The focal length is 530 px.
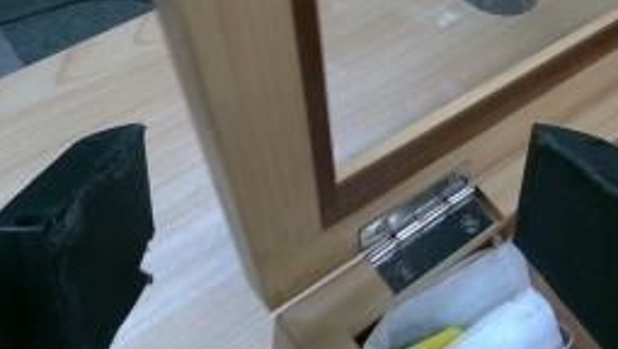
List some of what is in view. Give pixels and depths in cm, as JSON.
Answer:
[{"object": "hinge", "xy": [420, 231], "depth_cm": 13.9}]

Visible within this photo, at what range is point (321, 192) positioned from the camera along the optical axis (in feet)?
0.369

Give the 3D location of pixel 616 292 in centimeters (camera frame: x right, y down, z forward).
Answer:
(4.6, 1.7, 7.9)

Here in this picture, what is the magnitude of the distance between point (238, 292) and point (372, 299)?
0.281ft

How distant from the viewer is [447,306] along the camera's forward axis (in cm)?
15.3

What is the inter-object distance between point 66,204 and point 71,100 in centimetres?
18.7

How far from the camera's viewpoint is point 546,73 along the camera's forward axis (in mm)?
150

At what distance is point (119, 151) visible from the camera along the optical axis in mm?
89

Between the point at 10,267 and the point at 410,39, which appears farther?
the point at 410,39

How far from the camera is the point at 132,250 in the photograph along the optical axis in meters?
0.093

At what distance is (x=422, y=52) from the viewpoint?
27.1cm

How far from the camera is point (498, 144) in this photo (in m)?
0.146

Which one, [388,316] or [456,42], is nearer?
[388,316]

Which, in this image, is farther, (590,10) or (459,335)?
(590,10)

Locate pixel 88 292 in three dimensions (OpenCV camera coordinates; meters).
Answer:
(-0.033, 0.017, 0.077)

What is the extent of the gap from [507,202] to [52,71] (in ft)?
0.694

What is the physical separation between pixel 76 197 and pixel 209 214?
5.65 inches

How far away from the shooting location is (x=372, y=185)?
0.126m
